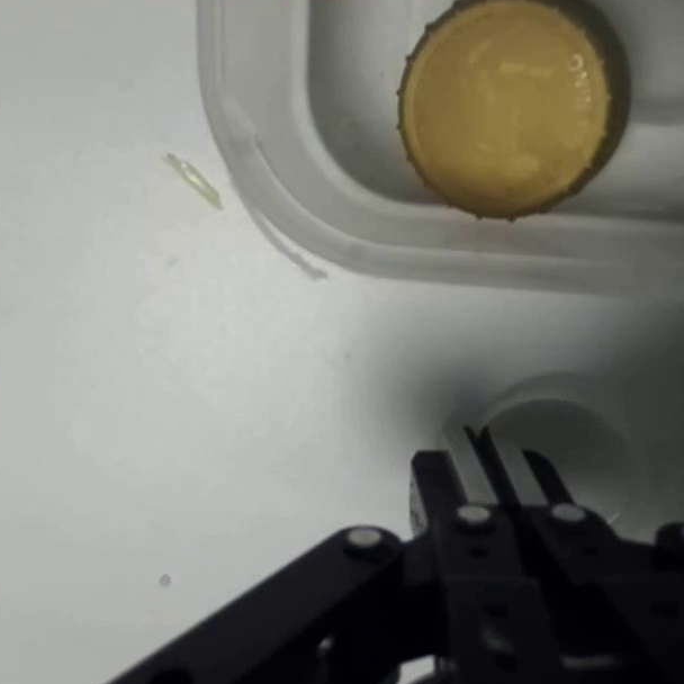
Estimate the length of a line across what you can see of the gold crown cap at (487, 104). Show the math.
Actual size ≈ 3.9 cm
Endpoints: (398, 104), (628, 104)
Apparent size = 628 - 398 = 230 px
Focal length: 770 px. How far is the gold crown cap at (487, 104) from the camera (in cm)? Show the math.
Depth = focal length · actual size / apparent size = 770 · 3.9 / 230 = 13.1 cm
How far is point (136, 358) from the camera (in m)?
0.176
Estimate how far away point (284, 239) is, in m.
0.163
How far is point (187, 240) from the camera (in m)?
0.166
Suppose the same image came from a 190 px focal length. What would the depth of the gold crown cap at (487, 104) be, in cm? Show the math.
Depth = focal length · actual size / apparent size = 190 · 3.9 / 230 = 3.2 cm
